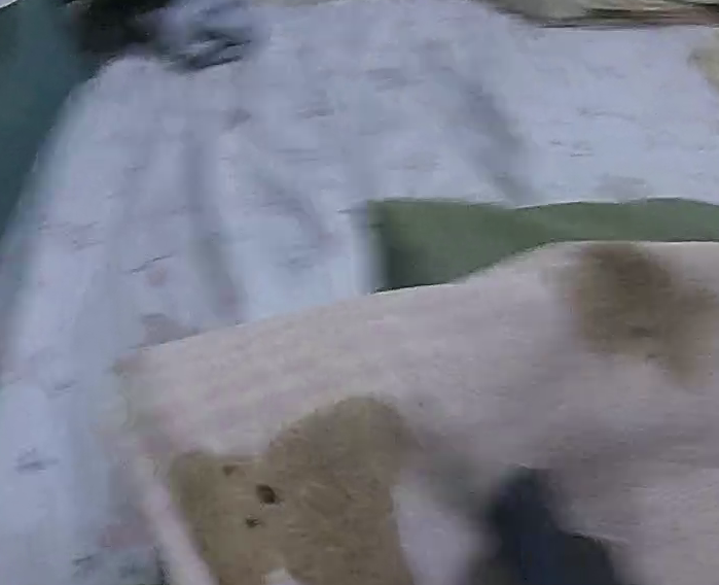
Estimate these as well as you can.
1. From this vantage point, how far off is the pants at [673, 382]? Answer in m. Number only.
0.126
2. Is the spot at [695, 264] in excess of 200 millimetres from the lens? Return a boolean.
False
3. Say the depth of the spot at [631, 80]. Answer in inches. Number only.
27.9
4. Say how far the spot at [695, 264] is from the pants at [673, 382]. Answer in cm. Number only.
3.8
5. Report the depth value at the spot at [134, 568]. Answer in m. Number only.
0.282
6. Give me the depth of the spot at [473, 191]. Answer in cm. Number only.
52.1
